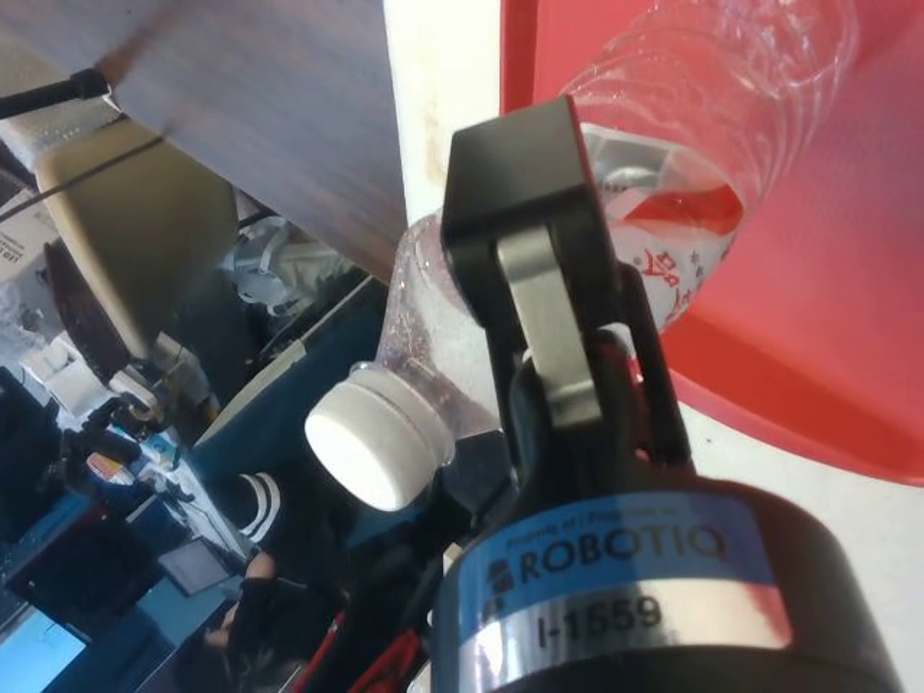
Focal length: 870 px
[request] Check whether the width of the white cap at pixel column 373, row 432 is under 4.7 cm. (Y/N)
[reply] Y
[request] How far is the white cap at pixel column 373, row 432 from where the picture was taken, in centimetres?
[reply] About 22.1 cm
